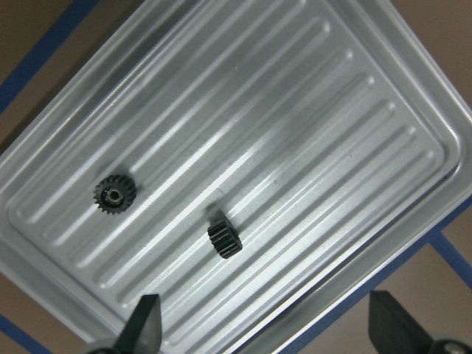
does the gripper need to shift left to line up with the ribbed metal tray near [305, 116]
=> no
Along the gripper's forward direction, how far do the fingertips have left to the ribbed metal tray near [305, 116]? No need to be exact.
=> 5 cm in the pointing direction.
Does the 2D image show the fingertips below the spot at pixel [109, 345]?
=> No.
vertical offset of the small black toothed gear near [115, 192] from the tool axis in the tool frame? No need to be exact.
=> It's 4 cm up in the gripper's frame.
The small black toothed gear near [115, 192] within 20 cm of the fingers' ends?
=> yes
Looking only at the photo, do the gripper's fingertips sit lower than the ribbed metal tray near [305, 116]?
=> Yes.
